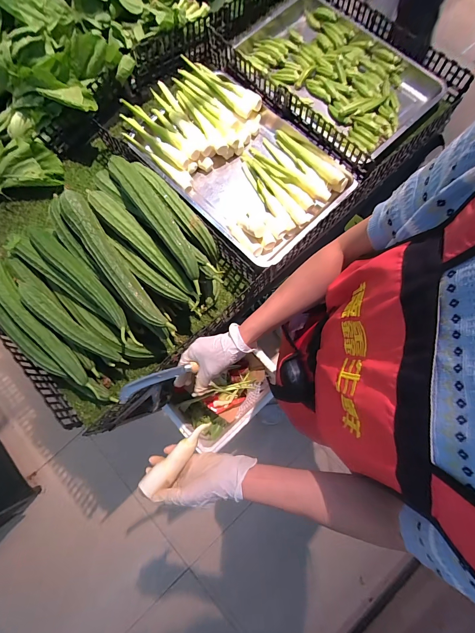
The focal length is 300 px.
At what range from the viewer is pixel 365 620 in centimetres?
116.7

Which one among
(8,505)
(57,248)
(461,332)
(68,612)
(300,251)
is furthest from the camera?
(68,612)

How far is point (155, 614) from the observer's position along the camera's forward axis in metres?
1.272

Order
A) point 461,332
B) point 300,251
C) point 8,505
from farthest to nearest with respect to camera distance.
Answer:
point 8,505 → point 300,251 → point 461,332

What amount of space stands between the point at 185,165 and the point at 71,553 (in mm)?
1648

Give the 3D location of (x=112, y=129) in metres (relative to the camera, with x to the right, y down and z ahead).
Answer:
(-0.381, -0.572, 0.905)

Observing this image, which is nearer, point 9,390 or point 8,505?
point 8,505

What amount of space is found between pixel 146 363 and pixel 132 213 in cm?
36.2

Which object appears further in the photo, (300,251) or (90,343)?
(300,251)

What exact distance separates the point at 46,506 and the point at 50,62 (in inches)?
64.57

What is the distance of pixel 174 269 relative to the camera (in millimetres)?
655

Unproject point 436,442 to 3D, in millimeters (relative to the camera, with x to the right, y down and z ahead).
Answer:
(159, 100, 236)

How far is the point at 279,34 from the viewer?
0.901 metres

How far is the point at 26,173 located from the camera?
78.7cm

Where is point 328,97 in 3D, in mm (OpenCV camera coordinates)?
(263, -636, 860)

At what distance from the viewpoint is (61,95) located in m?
0.720

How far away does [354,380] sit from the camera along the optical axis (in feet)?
1.105

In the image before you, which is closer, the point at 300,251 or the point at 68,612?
the point at 300,251

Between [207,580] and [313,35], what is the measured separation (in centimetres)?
206.2

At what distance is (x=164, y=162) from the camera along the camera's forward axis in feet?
2.659

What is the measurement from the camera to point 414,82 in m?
0.831

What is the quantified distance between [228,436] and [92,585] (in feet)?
3.102

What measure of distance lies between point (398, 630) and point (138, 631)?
105.0 cm
